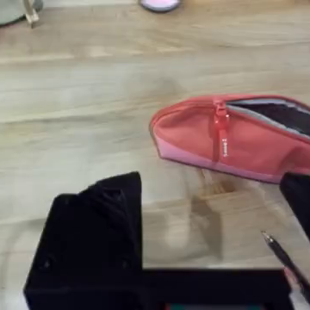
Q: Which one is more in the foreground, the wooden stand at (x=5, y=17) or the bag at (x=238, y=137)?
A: The bag.
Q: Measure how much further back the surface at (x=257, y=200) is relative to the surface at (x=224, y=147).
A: Roughly 2.5 in.
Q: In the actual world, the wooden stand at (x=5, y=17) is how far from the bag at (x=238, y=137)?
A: Roughly 14.5 in.
